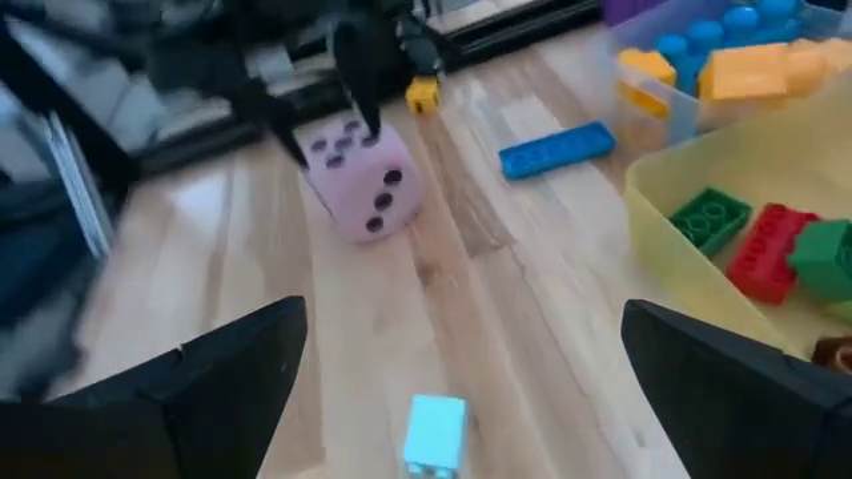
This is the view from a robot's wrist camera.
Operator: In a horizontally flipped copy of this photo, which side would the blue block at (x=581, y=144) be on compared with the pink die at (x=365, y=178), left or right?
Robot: left
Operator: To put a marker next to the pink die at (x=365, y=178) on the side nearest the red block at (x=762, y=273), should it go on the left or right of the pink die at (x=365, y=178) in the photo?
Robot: right
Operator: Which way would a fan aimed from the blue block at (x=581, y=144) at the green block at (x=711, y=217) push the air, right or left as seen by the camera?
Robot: right
